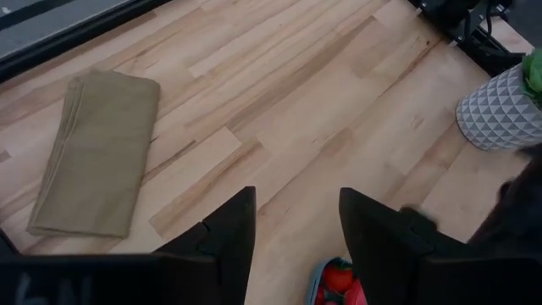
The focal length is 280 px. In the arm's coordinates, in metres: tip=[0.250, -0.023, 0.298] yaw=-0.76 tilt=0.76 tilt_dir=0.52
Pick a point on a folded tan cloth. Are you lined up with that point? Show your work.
Folded tan cloth: pixel (96, 161)
Where the gripper would land if it went straight down: (222, 245)
Gap right in the image ≈ -0.181 m
Gap up in the image ≈ 0.106 m
Image right, in the arm's axes = (cos(yaw), sin(yaw)) = (cos(-0.76), sin(-0.76)) = (0.725, -0.689)
Image up, in the arm's axes = (-sin(yaw), cos(yaw)) = (0.689, 0.725)
Move = gap right × image right + gap up × image up = -0.181 × (0.725, -0.689) + 0.106 × (0.689, 0.725) = (-0.058, 0.202) m
Goal = tip + move = (0.250, -0.023) + (-0.058, 0.202) = (0.192, 0.179) m
Distance to move = √((-0.058)² + 0.202²) = 0.210 m
Lined up (within 0.02 m)? 0.210 ≥ 0.02, so no
